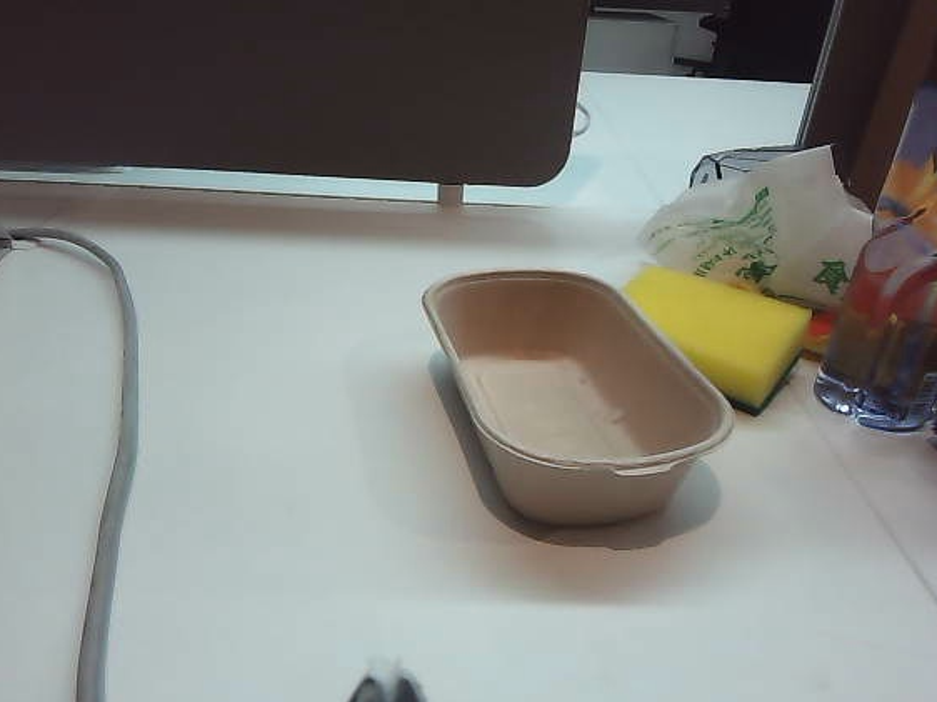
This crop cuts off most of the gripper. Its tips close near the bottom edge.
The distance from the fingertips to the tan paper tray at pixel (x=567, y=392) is 34cm.
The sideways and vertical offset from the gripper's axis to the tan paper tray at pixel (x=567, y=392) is 7cm to the right and 14cm down.
